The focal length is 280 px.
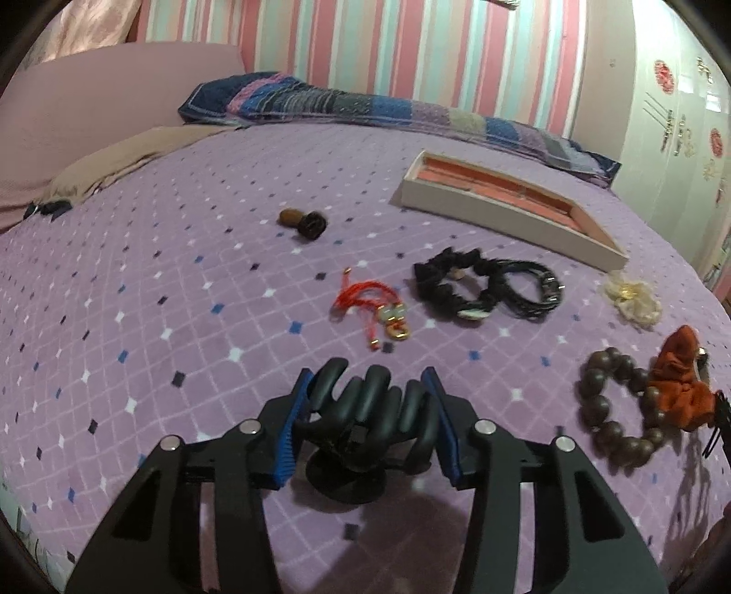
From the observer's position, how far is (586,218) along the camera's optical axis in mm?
382

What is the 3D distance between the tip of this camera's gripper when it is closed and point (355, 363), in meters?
0.021

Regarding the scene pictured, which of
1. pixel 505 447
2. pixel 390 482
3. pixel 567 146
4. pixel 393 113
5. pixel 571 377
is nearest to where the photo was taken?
pixel 505 447

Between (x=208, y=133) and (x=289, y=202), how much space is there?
0.787m

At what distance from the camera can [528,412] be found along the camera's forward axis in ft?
0.428

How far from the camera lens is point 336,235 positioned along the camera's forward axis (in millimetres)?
249

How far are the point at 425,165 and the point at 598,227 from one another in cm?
34.6

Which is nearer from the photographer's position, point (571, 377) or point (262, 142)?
point (571, 377)

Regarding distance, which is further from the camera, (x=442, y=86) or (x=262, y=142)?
(x=442, y=86)

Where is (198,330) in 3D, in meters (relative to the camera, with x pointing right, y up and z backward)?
(-0.102, -0.018, -0.150)

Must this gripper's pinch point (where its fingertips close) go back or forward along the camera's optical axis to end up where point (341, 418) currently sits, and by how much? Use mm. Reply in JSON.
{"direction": "back", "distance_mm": 58}

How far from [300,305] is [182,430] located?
0.105m

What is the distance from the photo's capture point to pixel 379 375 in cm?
8.9

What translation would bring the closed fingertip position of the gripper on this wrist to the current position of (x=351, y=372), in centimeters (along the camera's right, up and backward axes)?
(-0.8, -0.4, -1.5)

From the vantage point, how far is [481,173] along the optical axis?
0.476 m

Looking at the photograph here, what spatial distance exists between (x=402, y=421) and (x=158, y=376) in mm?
137

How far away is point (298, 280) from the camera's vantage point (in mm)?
193

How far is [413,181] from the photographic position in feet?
1.004

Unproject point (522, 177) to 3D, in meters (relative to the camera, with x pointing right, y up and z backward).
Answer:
(0.420, 0.327, -0.620)

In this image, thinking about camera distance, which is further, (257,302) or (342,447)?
(257,302)

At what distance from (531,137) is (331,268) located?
1328 millimetres

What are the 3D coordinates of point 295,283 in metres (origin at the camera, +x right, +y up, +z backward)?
(-0.049, 0.012, -0.191)

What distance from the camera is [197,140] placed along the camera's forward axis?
693 mm

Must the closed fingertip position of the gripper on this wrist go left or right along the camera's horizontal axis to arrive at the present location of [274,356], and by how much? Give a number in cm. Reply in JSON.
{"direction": "left", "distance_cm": 5.0}

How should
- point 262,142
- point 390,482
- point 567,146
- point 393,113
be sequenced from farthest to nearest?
point 567,146
point 393,113
point 262,142
point 390,482

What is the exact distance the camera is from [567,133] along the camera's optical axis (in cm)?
132.0

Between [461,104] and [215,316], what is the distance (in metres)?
1.884
